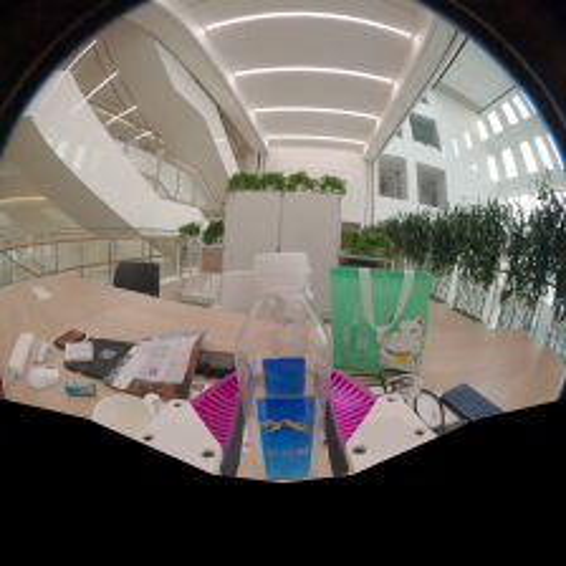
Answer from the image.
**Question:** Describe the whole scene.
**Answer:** A gripper with magenta ribbed fingers is at a clear plastic bottle with a blue label, above a light wooden table. The table also holds a green bag with a white cat on it, a white cup, cables and assorted small items. Behind it is a bright, tall indoor space with plants, a staircase and strip lights on the ceiling.

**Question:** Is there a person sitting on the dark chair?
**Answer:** No, the dark chair is empty.

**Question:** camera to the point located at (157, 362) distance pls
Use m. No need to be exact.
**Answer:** about 0.4 m

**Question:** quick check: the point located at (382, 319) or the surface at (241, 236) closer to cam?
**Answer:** the point located at (382, 319)

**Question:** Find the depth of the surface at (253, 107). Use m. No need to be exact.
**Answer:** about 4.6 m

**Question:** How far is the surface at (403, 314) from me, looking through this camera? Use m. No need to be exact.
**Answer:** about 0.4 m

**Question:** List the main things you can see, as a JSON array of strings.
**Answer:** ["clear plastic bottle", "green bag with a cat picture", "white cup", "wooden table", "cables", "dark chair", "green plants", "staircase", "ceiling lights", "magenta gripper fingers"]

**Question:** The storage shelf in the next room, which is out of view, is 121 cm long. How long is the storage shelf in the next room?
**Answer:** 121 cm

